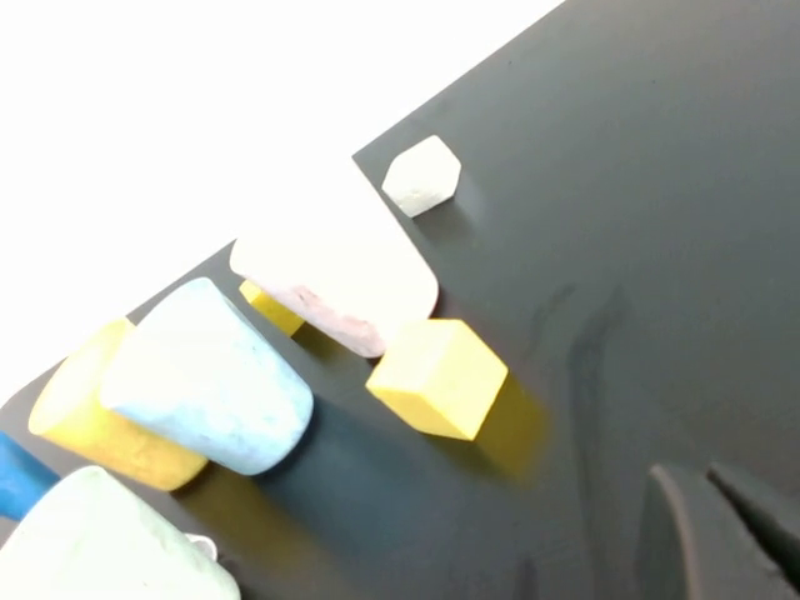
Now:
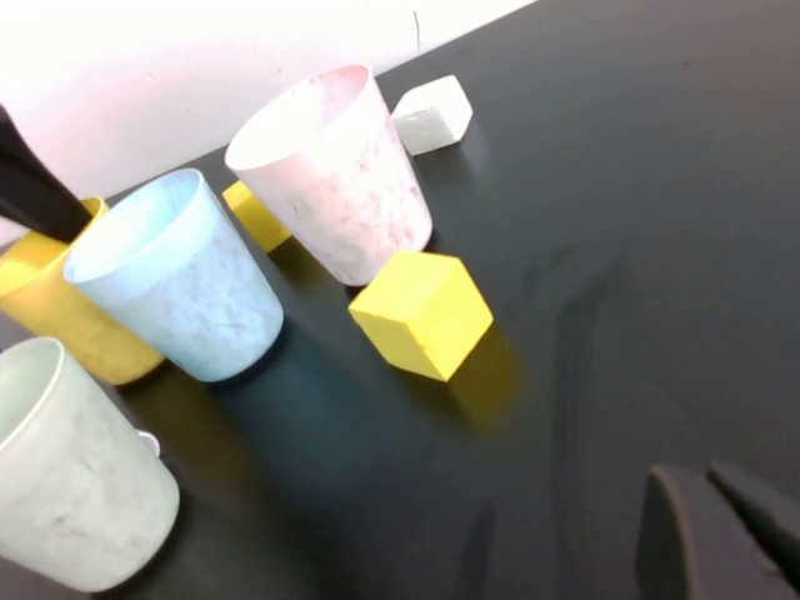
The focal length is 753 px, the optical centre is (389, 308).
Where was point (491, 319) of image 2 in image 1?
[506, 370]
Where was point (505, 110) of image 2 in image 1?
[490, 159]
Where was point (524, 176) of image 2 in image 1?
[517, 222]
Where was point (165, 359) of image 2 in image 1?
[208, 460]
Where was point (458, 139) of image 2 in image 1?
[451, 194]
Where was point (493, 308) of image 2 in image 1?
[505, 359]
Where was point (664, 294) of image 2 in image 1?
[665, 320]
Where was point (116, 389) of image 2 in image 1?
[170, 494]
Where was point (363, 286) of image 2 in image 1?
[379, 359]
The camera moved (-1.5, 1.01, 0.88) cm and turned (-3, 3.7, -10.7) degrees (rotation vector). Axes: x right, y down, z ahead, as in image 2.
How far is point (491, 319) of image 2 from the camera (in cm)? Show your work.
Match in image 1: (506, 370)
Lens distortion: small
With the camera's turn undone = (506, 370) rotated by (3, -3.7, 10.7) degrees = (447, 346)
Parallax in x = 447 - 491 = -44 px
Pixels from centre = 447 - 389 = 58 px
Depth = (focal length · move right - pixels from centre · move ahead) / parallax = (753 · (-1.5) - 58 · 0.88) / (-44) = (-1129.5 - 51.04) / (-44) = -1180.54 / (-44) = 26.8 cm
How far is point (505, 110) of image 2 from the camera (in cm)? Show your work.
Match in image 1: (490, 159)
Lens distortion: small
With the camera's turn undone = (490, 159) rotated by (3, -3.7, 10.7) degrees = (472, 136)
Parallax in x = 472 - 505 = -33 px
Pixels from centre = 472 - 389 = 83 px
Depth = (focal length · move right - pixels from centre · move ahead) / parallax = (753 · (-1.5) - 83 · 0.88) / (-33) = (-1129.5 - 73.04) / (-33) = -1202.54 / (-33) = 36.4 cm
